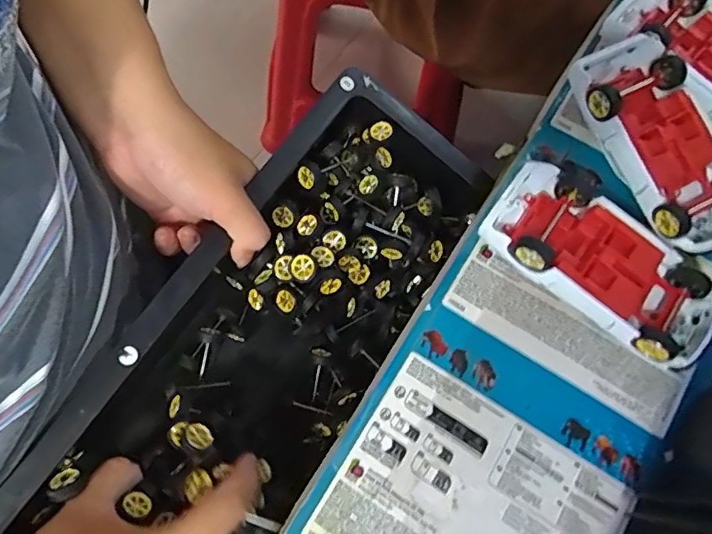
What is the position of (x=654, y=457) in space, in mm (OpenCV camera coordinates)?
(154, 99, 286)

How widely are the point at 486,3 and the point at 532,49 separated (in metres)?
0.079

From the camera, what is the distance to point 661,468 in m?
0.285

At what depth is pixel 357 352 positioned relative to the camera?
0.425 metres

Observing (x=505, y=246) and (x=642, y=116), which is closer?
(x=505, y=246)

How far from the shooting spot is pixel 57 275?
0.267m

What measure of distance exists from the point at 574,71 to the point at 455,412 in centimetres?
21.1

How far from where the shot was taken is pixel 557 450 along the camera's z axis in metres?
0.284

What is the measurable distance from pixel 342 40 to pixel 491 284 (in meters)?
1.096

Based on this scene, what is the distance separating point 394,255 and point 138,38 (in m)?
0.216

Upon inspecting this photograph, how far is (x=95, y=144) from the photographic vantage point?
31.5 centimetres

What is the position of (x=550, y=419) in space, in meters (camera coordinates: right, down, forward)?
(0.103, 0.081, 0.290)

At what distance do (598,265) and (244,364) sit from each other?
0.833ft

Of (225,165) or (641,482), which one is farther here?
(225,165)

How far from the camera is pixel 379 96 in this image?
15.52 inches

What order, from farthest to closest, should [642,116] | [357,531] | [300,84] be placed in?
[300,84] > [642,116] > [357,531]

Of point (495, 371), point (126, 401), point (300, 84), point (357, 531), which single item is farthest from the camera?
point (300, 84)

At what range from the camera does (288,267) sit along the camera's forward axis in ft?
1.185

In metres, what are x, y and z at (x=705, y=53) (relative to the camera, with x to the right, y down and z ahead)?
(0.213, -0.130, 0.337)

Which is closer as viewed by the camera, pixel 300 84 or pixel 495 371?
pixel 495 371

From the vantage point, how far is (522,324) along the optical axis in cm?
30.4

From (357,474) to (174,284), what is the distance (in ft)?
0.499

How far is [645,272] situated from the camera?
0.292 m
